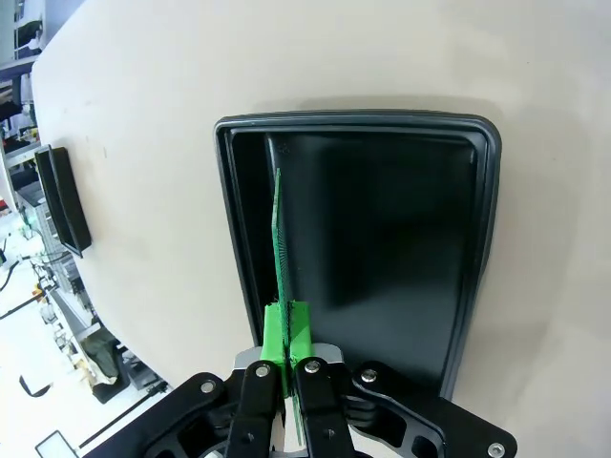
The point at 544,91 sits 104 millimetres from the camera.
The point at 406,65 is at a depth of 134 millimetres.
Comparing the point at 362,402 with the point at 560,262, the object at greater depth is the point at 560,262.
Between the point at 240,384 and the point at 549,314, the lens is nearest to the point at 240,384.
Relative to the camera, the point at 100,28 sits at a depth of 261 millimetres.
The point at 549,314 lies at a distance from the point at 362,402 of about 109 millimetres.
